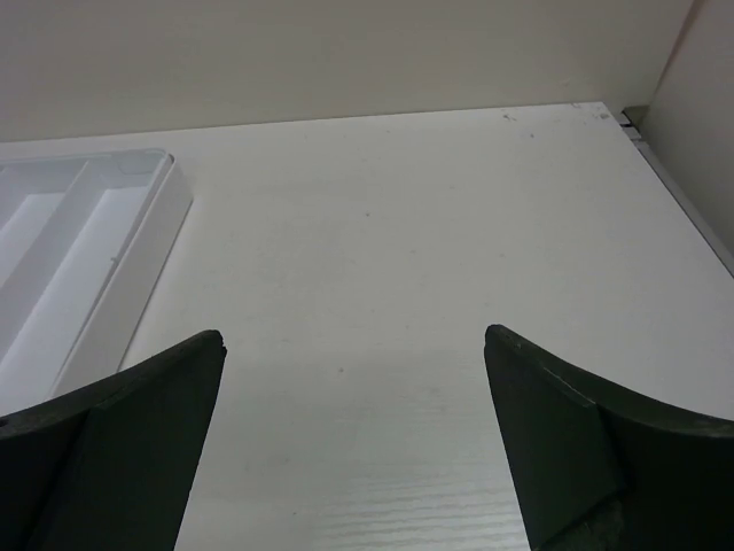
Q: Is point (190, 249) nearer the camera than point (168, 482) is?
A: Nope
Q: Is point (293, 118) nearer the camera than point (352, 529) is?
A: Nope
Q: Is point (443, 441) nearer the camera than point (133, 100) is?
A: Yep
Q: How long would a straight line from point (133, 100) to point (443, 441) be?
A: 47.2 centimetres
Q: So how far away from us is point (303, 493) in this picture?
A: 24.4 centimetres
Q: how far is it point (293, 118) to point (190, 249)
A: 21.0 centimetres
